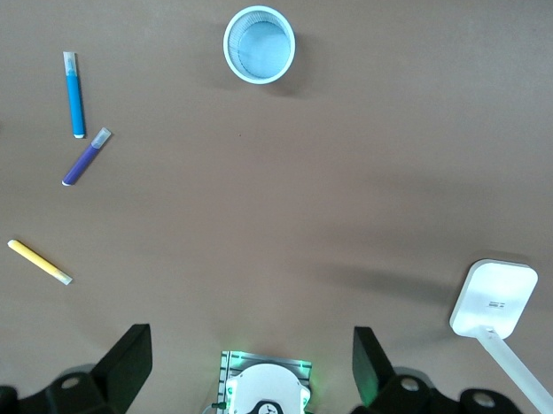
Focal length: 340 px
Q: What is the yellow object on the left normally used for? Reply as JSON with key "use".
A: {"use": "drawing or coloring"}
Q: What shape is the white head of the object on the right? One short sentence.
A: It is a rectangle with rounded corners.
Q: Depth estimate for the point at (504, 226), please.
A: Approximately 0.602m.
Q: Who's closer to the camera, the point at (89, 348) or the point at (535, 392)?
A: The point at (535, 392).
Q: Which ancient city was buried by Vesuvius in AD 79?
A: Pompeii
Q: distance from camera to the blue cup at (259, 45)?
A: Approximately 0.516m.
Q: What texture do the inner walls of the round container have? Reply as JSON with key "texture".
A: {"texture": "mesh"}
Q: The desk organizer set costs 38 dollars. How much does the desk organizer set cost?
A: 38 dollars
